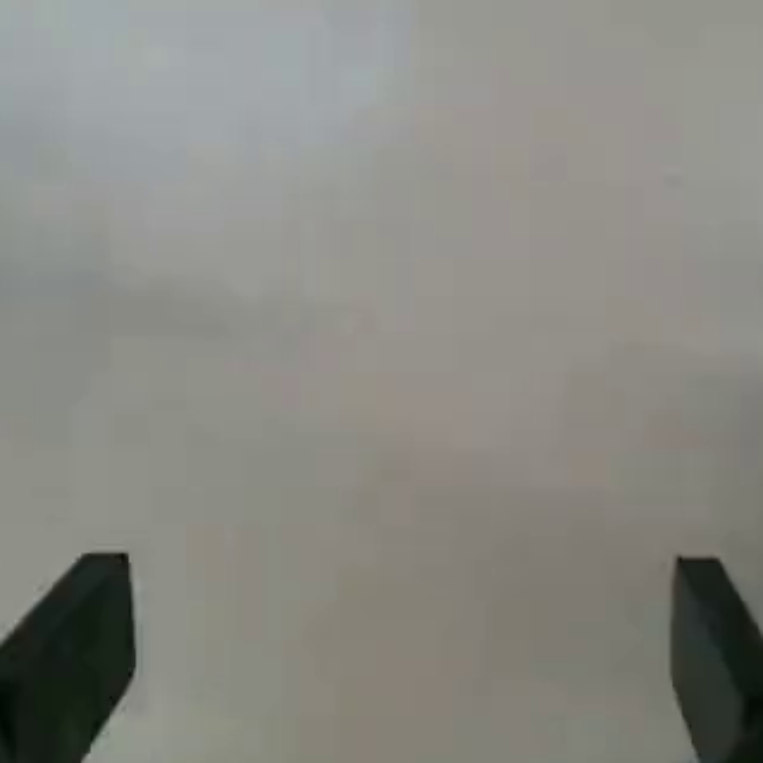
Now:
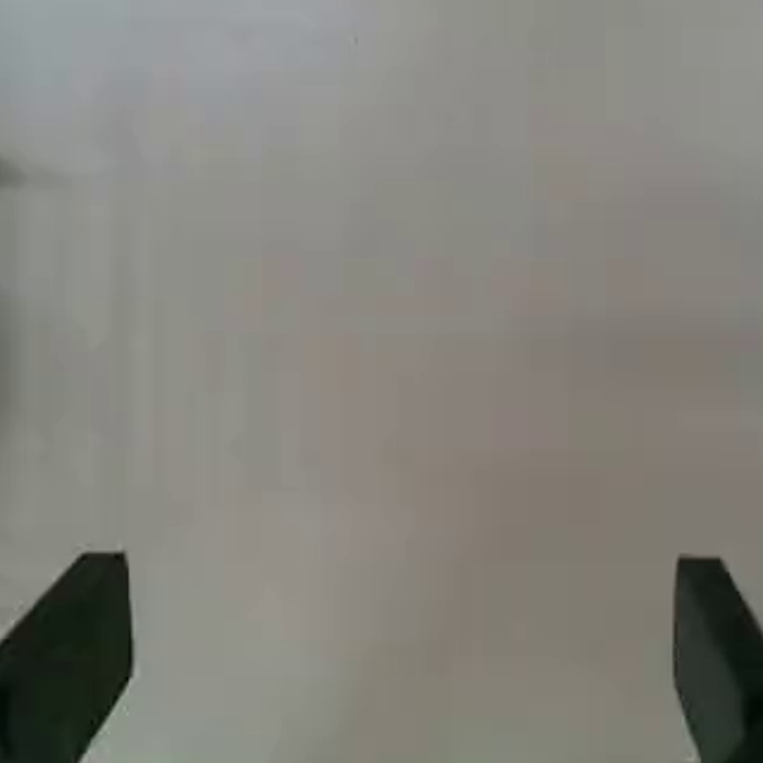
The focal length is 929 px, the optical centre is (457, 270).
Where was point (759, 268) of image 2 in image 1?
[646, 502]
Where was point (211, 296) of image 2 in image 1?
out of view
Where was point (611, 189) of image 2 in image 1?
[473, 382]
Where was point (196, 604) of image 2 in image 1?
out of view
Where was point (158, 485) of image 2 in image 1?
out of view
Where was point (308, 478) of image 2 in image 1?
hidden
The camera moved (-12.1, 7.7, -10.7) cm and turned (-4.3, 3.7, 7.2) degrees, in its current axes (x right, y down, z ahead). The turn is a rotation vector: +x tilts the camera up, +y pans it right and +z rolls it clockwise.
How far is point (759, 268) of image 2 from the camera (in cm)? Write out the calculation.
In image 1: (646, 502)
Lens distortion: small
Without the rotation = (646, 502) rotated by (4.3, -3.7, -7.2) degrees = (605, 406)
Disparity in x = 605 − 759 = -154 px
Pixels from centre = 605 − 457 = 148 px
Depth = (focal length × move right − pixels from centre × move ahead) / disparity = (929 × (-12.1) − 148 × (-10.7)) / (-154) = (-11240.9 − (-1583.6)) / (-154) = -9657.3 / (-154) = 62.7 cm
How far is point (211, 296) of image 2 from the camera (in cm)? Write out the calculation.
In image 1: out of view, so can't triangulate
Depth by eye ≈ 63.0 cm
